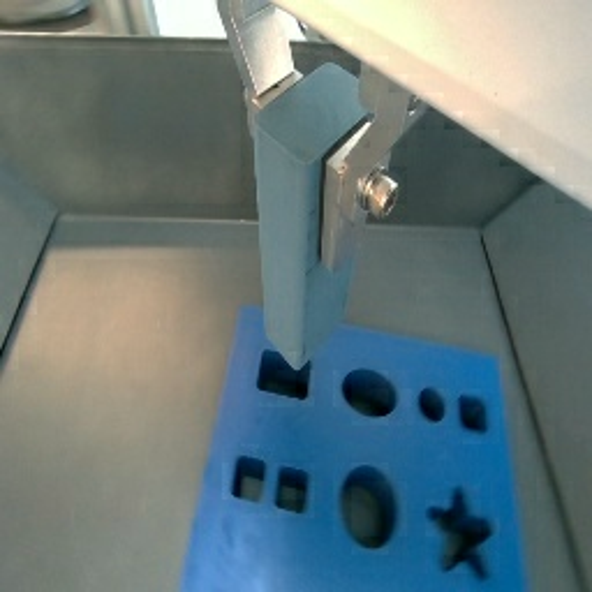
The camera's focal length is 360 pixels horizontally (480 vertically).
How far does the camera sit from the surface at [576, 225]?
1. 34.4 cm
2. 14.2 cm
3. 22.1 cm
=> 1
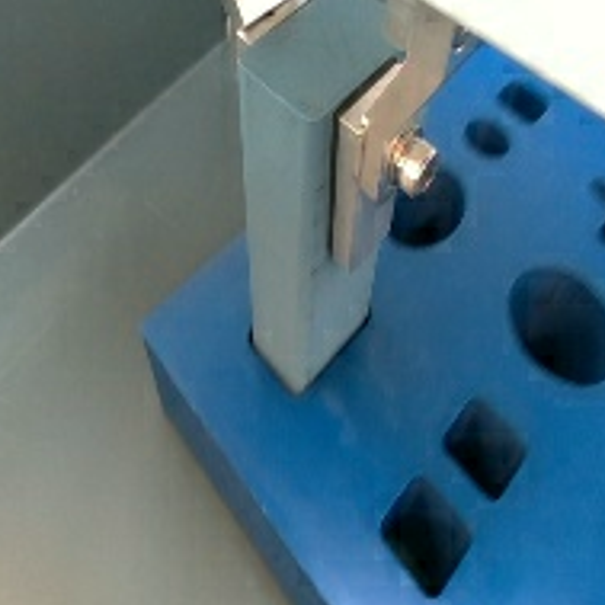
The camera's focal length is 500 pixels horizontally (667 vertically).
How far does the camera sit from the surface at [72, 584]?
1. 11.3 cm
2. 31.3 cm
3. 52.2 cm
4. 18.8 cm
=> 4
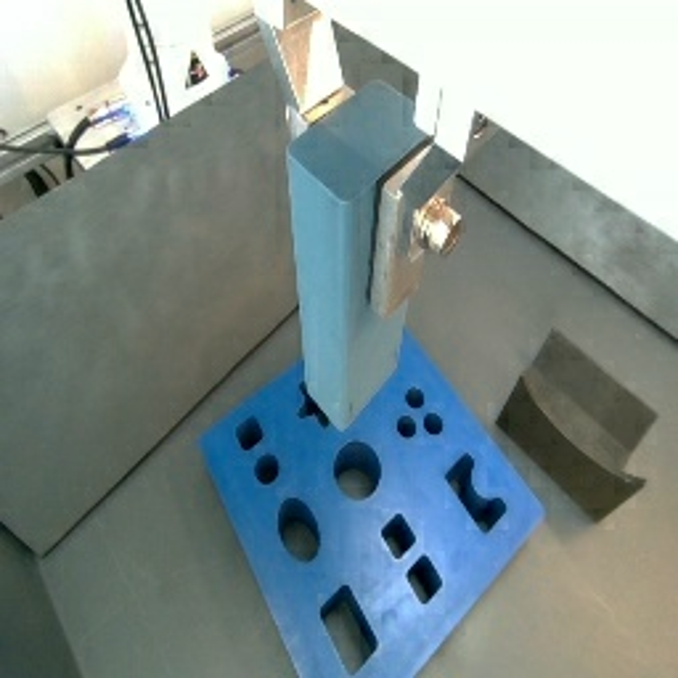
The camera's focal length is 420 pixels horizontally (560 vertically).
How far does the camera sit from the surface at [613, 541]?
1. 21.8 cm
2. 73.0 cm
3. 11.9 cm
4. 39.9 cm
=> 4
